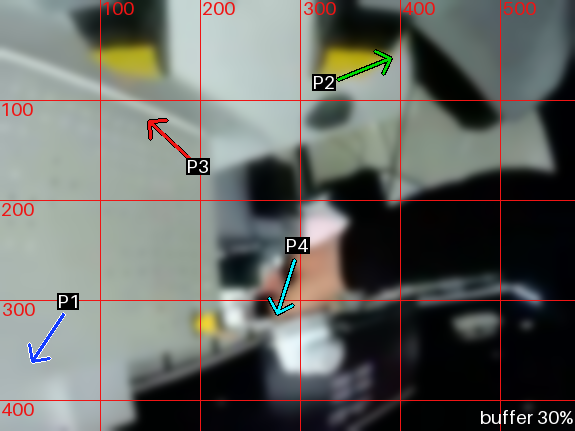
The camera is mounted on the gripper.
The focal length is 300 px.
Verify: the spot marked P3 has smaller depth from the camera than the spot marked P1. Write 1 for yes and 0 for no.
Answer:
0
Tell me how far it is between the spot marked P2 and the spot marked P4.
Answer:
approximately 372mm
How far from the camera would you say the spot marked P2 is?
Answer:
approximately 365mm
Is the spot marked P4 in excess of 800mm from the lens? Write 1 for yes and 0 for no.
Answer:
0
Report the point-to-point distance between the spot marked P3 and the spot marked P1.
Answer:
approximately 368mm
